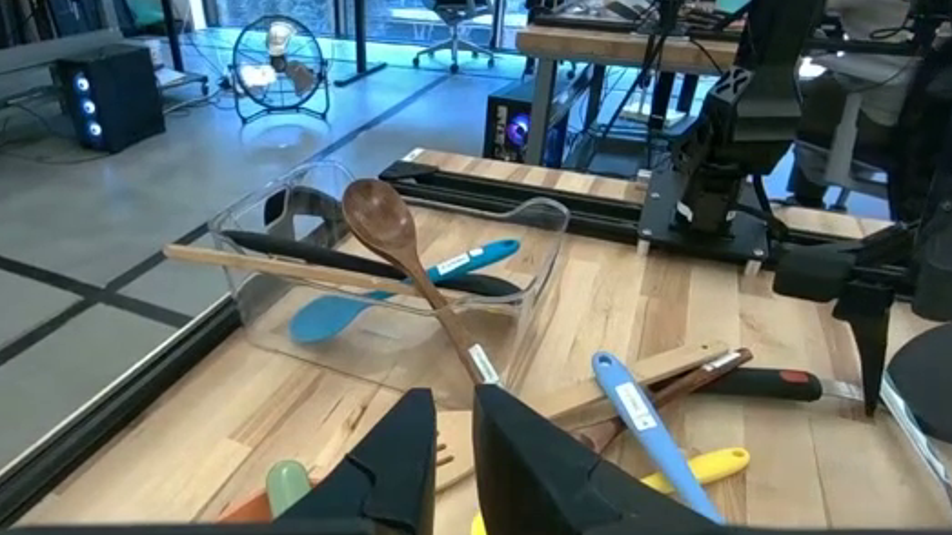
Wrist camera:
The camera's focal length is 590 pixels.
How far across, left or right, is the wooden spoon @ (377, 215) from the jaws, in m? 0.032 metres to the left
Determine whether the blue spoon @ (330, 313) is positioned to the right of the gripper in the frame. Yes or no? No
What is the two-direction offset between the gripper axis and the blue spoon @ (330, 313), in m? 0.073 metres to the left, 0.114 metres down
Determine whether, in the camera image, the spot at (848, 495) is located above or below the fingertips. Below
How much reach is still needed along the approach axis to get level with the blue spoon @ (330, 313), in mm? 364 millimetres
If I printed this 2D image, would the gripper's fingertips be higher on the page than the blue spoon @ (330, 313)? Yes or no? No
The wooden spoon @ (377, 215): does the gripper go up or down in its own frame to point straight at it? Down
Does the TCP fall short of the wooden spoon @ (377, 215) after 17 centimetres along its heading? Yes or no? Yes
